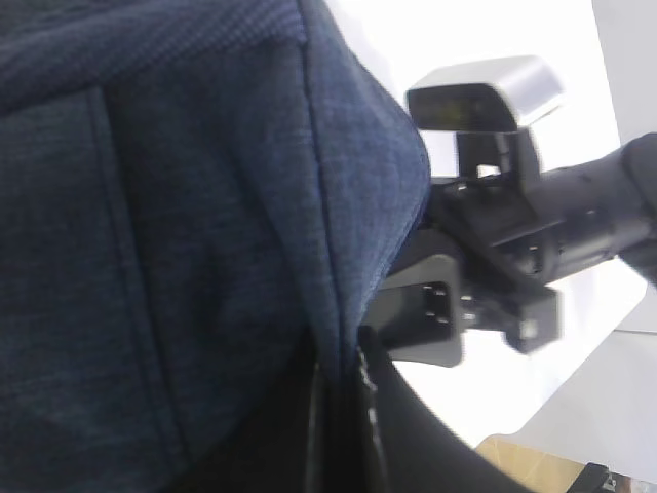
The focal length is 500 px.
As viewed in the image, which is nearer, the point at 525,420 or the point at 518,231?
the point at 518,231

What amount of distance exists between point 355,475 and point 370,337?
1.14 inches

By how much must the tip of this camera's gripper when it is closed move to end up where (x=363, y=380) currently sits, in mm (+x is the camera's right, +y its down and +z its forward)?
(4, -5, -30)

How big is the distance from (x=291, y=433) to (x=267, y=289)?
4.3cm

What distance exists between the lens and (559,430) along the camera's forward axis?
3.341 feet

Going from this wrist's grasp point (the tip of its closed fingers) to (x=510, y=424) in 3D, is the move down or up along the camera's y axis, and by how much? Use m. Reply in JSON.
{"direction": "down", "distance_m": 0.165}

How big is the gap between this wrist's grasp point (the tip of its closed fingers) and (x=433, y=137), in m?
0.36

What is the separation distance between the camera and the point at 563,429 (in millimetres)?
1012

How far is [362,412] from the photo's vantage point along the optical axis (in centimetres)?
8.2

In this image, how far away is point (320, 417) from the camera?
8.3cm

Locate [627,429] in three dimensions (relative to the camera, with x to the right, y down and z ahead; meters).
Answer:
(0.545, 0.364, 0.927)

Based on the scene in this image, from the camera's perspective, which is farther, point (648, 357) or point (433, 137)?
point (648, 357)

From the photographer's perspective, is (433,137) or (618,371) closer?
(433,137)

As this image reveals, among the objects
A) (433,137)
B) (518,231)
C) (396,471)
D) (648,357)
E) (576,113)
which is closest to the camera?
(396,471)

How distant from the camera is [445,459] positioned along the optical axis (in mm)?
67

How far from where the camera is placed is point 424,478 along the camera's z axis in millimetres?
63

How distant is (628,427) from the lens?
0.93 m

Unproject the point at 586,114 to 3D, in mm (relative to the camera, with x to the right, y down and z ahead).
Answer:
(326, -146, 644)

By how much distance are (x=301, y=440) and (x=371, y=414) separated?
13mm

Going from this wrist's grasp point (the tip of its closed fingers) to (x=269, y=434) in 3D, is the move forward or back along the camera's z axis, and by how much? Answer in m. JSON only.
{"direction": "back", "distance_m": 0.046}

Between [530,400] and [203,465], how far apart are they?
545 mm

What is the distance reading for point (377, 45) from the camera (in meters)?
0.42

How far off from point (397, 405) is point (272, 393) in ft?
0.07

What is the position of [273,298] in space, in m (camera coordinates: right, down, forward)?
(-0.012, 0.015, 0.114)

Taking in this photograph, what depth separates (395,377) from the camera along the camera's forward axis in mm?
92

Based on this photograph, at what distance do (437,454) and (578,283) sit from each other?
0.61 m

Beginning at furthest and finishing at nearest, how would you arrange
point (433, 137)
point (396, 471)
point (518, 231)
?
point (433, 137), point (518, 231), point (396, 471)
